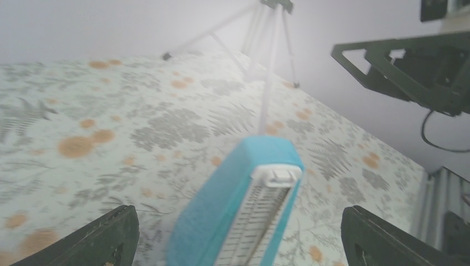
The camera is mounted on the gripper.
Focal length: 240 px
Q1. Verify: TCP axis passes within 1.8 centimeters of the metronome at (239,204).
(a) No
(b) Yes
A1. (a) No

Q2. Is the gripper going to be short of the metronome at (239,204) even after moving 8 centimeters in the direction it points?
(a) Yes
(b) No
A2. (b) No

